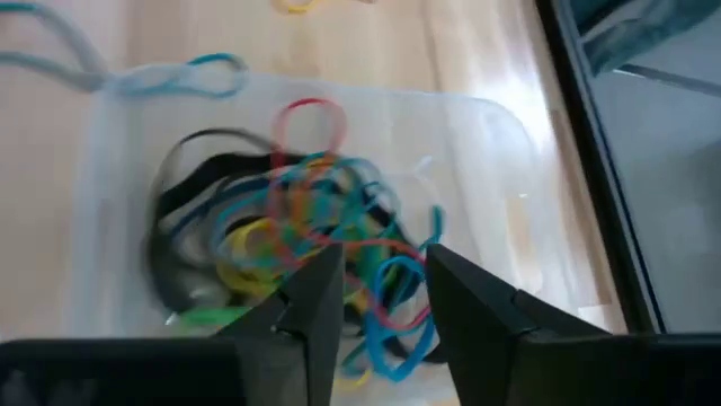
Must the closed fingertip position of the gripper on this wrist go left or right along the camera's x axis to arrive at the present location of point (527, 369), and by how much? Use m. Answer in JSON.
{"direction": "right", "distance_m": 0.017}

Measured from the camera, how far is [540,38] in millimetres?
358

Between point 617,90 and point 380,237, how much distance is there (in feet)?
7.403

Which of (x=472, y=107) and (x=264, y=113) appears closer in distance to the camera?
(x=264, y=113)

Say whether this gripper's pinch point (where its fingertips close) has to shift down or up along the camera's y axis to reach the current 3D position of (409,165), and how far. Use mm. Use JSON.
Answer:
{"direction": "up", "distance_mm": 45}

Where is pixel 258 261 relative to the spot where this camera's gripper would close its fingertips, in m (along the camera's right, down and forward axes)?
(-0.057, 0.009, 0.063)

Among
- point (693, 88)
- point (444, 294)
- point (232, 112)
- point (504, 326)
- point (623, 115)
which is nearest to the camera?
point (504, 326)

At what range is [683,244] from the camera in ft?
5.550

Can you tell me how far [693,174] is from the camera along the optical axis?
1890 millimetres

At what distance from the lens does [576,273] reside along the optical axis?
0.937 ft

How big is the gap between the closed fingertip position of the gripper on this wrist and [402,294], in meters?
0.088

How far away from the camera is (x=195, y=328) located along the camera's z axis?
164 millimetres

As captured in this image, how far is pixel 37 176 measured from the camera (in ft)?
0.588

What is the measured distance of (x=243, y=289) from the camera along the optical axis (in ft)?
0.557

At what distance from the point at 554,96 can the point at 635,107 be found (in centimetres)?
205.4

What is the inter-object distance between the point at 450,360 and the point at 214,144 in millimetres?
180

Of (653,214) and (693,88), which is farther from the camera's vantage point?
(693,88)

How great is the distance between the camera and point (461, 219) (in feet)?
0.858

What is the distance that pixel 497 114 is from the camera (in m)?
0.306

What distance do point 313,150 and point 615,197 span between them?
25.2 centimetres

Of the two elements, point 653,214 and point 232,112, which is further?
point 653,214

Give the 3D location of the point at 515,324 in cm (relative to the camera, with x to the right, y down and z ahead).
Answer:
(2.7, 2.1, 6.3)

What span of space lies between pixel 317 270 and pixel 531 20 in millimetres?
386

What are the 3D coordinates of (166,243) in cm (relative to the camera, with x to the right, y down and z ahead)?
(-8.9, 1.9, 16.9)

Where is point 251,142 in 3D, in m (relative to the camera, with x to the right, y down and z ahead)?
(-0.064, -0.037, 0.223)

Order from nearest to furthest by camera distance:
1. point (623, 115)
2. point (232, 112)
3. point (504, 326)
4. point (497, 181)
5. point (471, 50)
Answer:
point (504, 326)
point (232, 112)
point (497, 181)
point (471, 50)
point (623, 115)

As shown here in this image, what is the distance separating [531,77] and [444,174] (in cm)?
15.2
